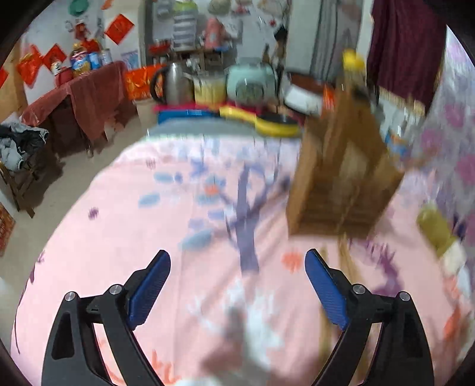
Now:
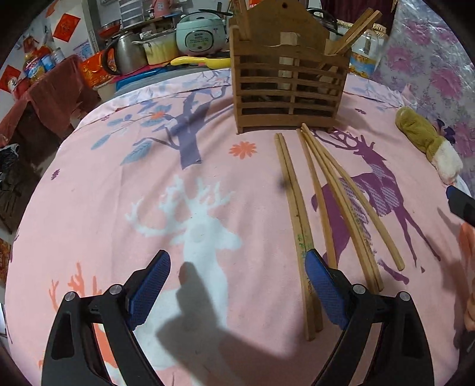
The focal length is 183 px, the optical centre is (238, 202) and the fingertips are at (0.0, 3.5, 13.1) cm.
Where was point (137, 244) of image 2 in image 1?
[201, 334]
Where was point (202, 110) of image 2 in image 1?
[259, 204]
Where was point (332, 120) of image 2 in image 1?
[368, 229]
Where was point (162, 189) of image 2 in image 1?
[224, 289]
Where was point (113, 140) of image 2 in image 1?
[164, 207]
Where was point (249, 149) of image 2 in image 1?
[298, 259]
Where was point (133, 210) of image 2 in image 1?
[196, 304]
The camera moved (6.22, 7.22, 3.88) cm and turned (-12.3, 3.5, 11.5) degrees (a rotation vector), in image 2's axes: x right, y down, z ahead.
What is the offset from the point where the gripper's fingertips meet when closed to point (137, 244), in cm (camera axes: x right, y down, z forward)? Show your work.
Match in image 1: (201, 334)
Lens distortion: too large to triangulate
Estimated depth ~ 13.6 cm
Right of the camera ~ -8.6 cm
Down from the camera ~ 3.6 cm
From the fingertips = (right, down, depth) - fingertips = (-8.6, 3.6, 13.6) - (0.0, 3.5, 13.1) = (-8.6, 0.1, 0.5) cm
Between the fingers? no
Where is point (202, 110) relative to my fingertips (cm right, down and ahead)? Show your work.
Match in image 1: (259, 204)
Lens distortion: too large to triangulate
Estimated depth ~ 24.8 cm
Right of the camera ~ -5.4 cm
Down from the camera ~ -13.9 cm
From the fingertips = (right, down, depth) - fingertips = (-5.4, -13.9, 24.8) - (0.0, 3.5, 13.1) = (-5.4, -17.4, 11.7) cm
Between the fingers? no
